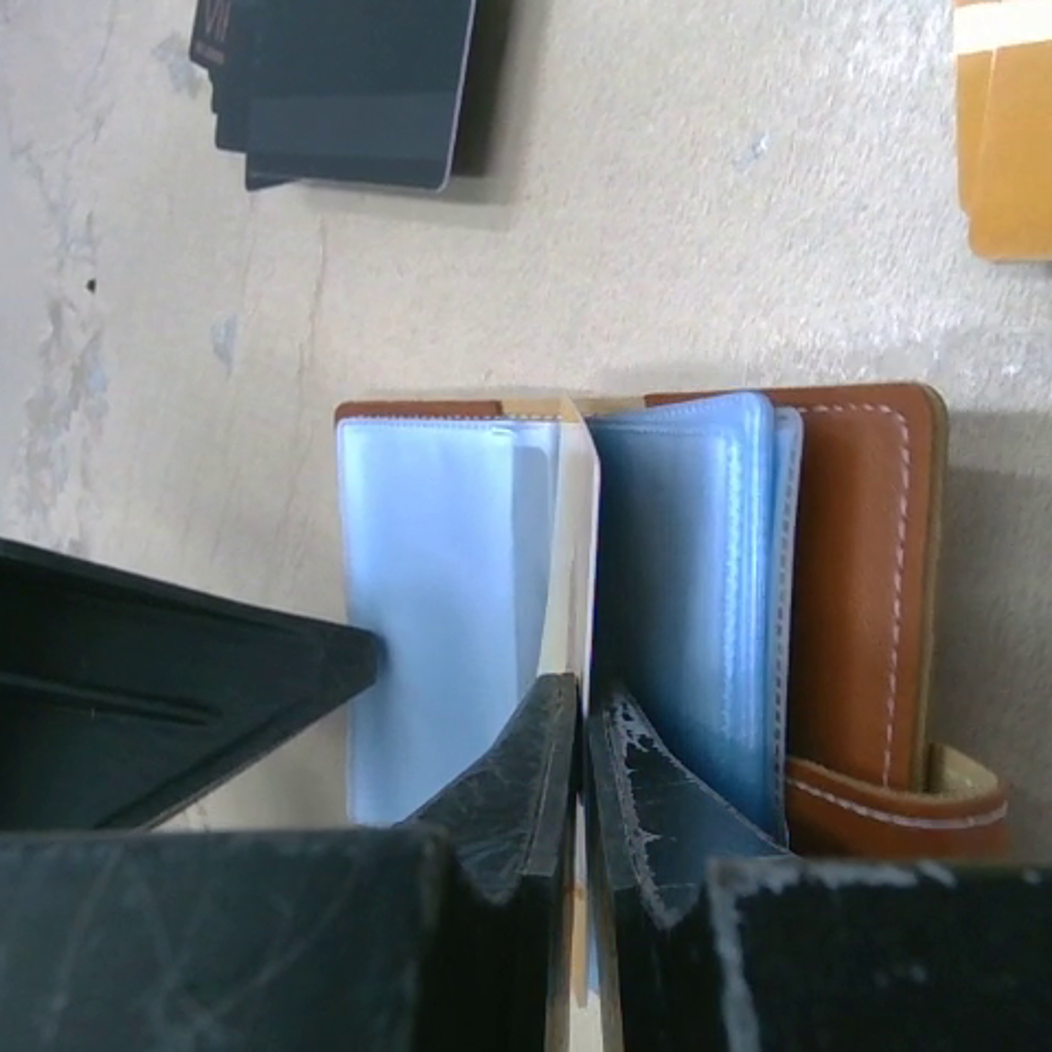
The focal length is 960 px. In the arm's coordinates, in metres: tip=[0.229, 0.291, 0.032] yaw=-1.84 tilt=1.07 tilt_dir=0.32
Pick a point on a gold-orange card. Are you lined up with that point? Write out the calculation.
Gold-orange card: at (577, 549)
Spot straight below the gripper: (686, 691)
Offset right in the picture ≈ 0.004 m
Offset up in the picture ≈ 0.024 m
Picture right, in the arm's axes = (cos(yaw), sin(yaw)) = (cos(-1.84), sin(-1.84)) = (-0.266, -0.964)
Picture up, in the arm's axes = (-sin(yaw), cos(yaw)) = (0.964, -0.266)
Move = offset right * picture right + offset up * picture up = 0.004 * (-0.266, -0.964) + 0.024 * (0.964, -0.266) = (0.022, -0.010) m
Target = tip + move = (0.229, 0.291) + (0.022, -0.010) = (0.251, 0.281) m
Distance to move = sqrt(0.022^2 + (-0.010)^2) = 0.024 m
Lined up (within 0.02 m)? 0.024 >= 0.02, so no
